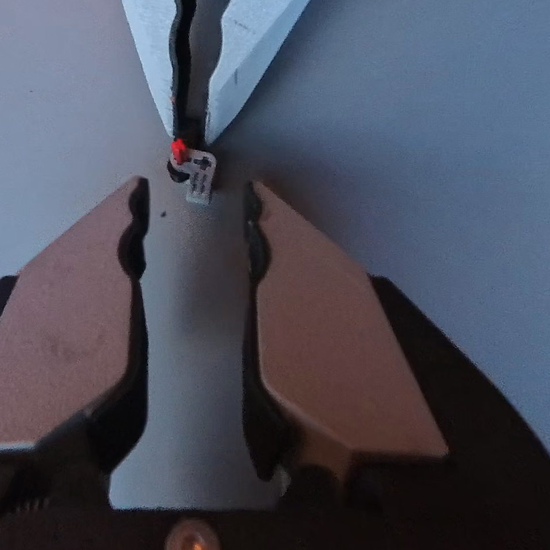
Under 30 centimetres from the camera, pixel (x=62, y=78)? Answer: yes
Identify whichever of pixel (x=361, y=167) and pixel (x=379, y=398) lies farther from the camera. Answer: pixel (x=361, y=167)
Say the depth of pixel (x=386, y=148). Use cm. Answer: approx. 17.8 centimetres
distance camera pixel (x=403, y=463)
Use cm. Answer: approx. 6.9 centimetres
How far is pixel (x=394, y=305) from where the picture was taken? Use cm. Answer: approx. 9.3 centimetres
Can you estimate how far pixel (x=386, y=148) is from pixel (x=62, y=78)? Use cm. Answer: approx. 12.4 centimetres
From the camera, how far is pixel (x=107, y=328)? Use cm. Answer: approx. 7.9 centimetres
